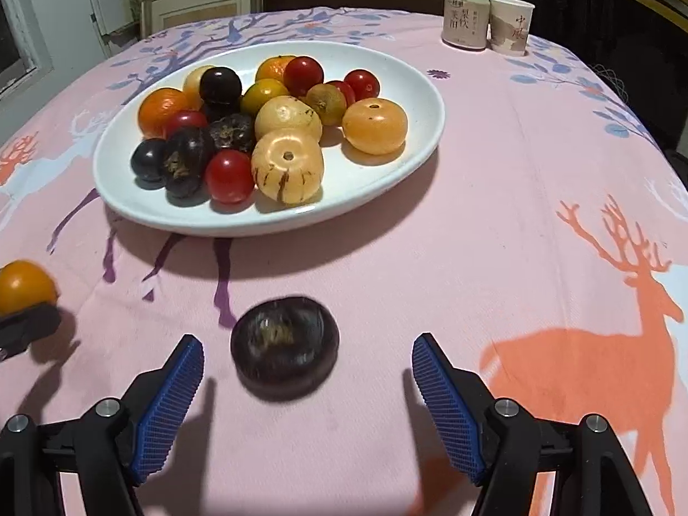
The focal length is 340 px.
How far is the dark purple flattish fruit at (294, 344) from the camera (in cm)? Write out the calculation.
Physical size ≈ 4.3 cm
Edge pixels: (235, 366), (337, 329)
Size in the image = √((337 − 235)² + (366 − 329)²) = 109 px
Depth = focal length × physical size / size in the image = 340 × 4.3 / 109 = 13.4 cm
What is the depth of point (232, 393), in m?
0.14
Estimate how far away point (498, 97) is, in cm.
28.2
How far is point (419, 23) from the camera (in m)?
0.45
